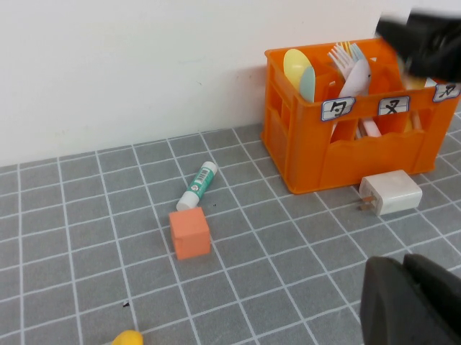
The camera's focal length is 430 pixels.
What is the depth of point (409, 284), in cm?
9.4
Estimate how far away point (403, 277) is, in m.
0.097
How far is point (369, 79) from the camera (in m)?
0.524
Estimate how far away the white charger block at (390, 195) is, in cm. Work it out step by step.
True size ≈ 5.2 cm
Endpoints: (385, 172), (394, 212)
Size in pixels = √((394 − 385)² + (212 − 172)²) = 41 px
Depth = focal length × true size ÷ size in pixels = 430 × 5.2 ÷ 41 = 54.5 cm
